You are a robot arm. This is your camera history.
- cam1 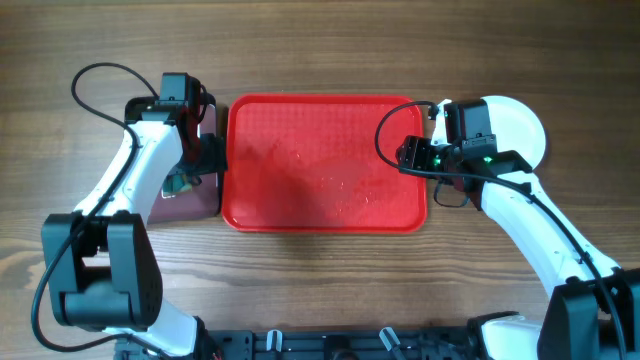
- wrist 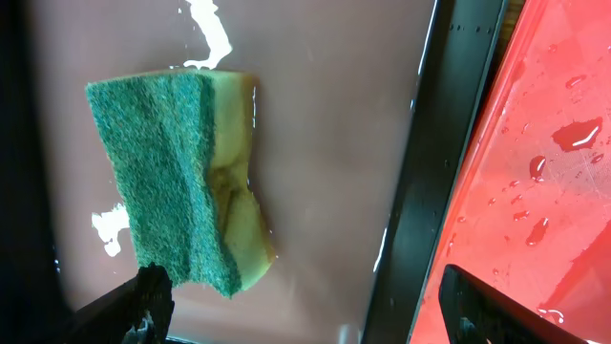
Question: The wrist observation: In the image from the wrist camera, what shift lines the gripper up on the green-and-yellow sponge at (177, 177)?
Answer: 0.051 metres left and 0.016 metres up, roughly.

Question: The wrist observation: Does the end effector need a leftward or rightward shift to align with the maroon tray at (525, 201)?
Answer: Right!

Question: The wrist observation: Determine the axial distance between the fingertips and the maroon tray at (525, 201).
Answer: 0.049 metres ahead.

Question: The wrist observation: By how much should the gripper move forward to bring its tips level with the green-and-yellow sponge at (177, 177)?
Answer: About 0.041 metres.

